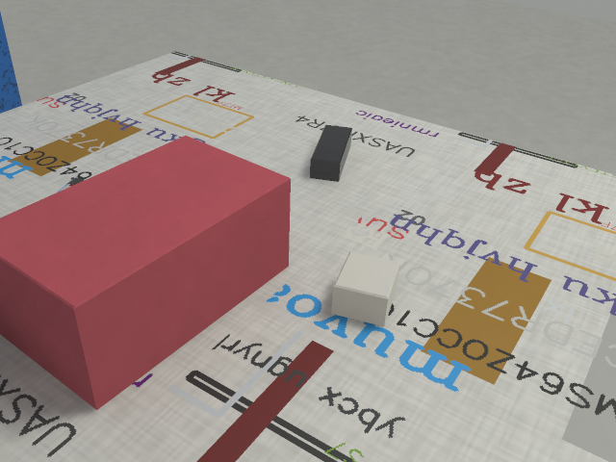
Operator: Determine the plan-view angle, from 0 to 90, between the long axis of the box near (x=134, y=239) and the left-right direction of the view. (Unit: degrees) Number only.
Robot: 53
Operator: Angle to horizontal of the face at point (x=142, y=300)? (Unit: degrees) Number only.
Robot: 90
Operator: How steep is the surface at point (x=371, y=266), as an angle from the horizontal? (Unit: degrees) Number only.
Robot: 0
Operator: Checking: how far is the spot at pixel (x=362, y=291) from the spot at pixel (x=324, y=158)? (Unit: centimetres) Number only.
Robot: 16
